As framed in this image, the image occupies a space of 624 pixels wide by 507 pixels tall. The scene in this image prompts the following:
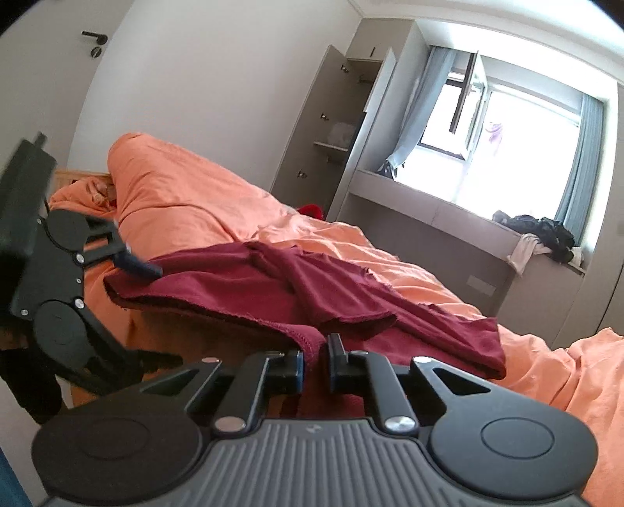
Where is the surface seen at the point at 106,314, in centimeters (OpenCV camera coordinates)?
(-28.5, 5.9, 31.0)

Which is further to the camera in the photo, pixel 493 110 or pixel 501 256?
pixel 493 110

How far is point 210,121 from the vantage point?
1.627 meters

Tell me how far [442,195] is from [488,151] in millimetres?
674

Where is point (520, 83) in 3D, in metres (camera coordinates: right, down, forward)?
(1.857, -1.713, 1.719)

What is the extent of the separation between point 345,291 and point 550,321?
182.4 centimetres

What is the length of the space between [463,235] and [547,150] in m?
1.500

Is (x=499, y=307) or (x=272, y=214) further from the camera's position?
(x=499, y=307)

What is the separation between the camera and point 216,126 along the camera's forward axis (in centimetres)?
168.0

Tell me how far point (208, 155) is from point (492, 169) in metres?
2.411

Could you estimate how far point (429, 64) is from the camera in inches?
82.41

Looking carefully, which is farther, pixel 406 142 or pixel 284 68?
pixel 406 142

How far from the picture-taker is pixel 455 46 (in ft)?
6.096

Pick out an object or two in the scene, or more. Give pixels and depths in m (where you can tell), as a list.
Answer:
- maroon shirt (273,289): 0.303 m
- bed (195,203)

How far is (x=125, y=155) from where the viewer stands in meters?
0.699

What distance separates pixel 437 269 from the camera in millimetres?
2285

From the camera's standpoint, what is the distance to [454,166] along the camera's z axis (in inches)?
90.71

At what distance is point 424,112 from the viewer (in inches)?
85.54
